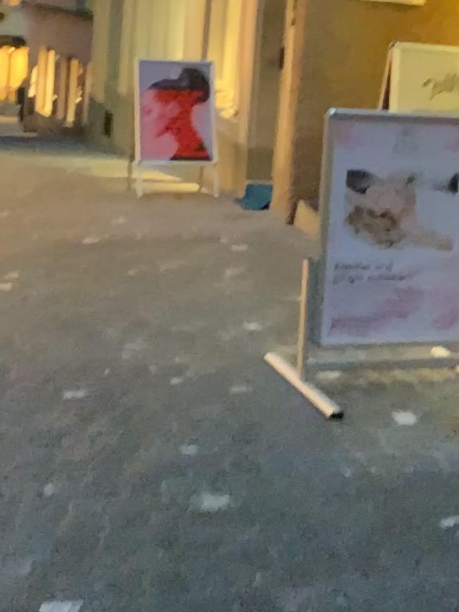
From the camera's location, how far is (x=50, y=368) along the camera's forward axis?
13.8 ft

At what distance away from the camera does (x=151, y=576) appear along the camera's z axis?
2735 millimetres

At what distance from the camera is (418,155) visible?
408 cm

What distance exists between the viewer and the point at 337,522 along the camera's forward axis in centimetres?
308

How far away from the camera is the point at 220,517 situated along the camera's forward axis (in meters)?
3.07

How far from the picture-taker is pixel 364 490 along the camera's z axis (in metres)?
3.29

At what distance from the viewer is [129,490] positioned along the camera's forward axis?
320cm

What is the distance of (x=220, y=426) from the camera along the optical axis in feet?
12.3
